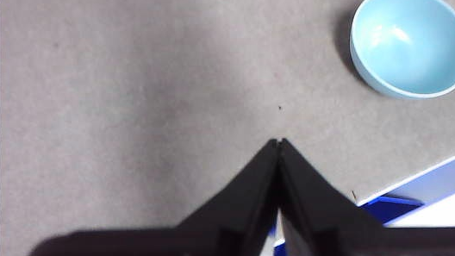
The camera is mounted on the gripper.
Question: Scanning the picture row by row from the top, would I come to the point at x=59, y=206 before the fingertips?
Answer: no

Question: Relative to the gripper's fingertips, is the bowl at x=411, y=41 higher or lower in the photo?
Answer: higher

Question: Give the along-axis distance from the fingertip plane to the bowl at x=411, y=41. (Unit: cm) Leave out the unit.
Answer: 30.9

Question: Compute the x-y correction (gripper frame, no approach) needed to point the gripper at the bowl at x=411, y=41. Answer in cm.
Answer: right 14.5, down 4.7

